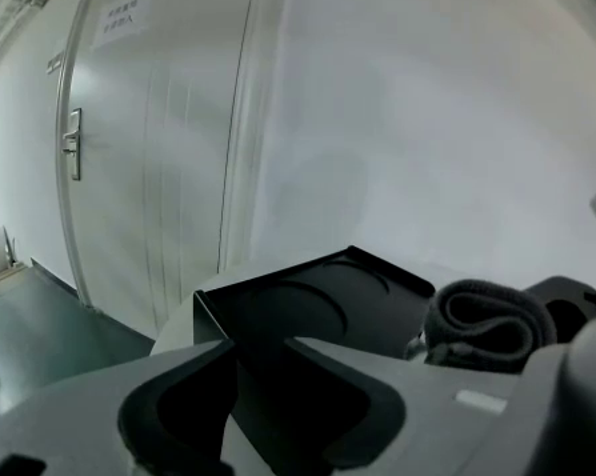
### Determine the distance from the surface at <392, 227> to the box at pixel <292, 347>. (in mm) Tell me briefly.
I get 540 mm.

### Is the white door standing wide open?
No, it is closed.

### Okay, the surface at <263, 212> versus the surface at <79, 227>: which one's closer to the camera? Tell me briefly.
It's the surface at <263, 212>.

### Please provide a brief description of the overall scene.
The photo shows an indoor space with pale walls, a white door with a metal handle and a smooth greenish-grey floor. In the foreground, the dark jaws of a gripper are positioned before a black tray, with a rolled piece of dark fabric to the right of the tray.

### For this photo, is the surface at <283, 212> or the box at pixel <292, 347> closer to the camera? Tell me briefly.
Should be the box at pixel <292, 347>.

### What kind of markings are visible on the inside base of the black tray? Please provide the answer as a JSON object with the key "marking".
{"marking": "curved lines"}

